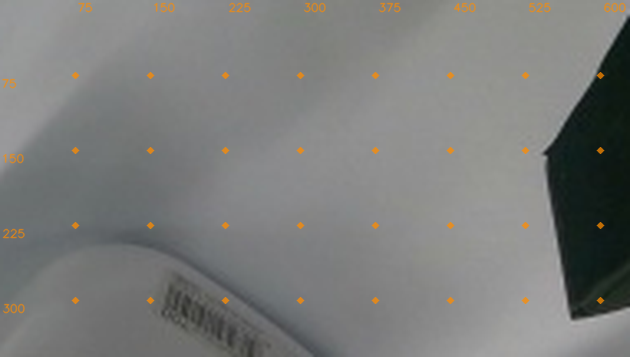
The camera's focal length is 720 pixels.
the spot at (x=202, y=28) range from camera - 15.1 centimeters
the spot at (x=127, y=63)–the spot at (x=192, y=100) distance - 1.6 centimeters
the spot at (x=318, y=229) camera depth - 17.2 centimeters
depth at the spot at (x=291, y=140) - 16.2 centimeters
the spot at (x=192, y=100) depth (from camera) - 15.7 centimeters
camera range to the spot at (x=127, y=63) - 15.4 centimeters
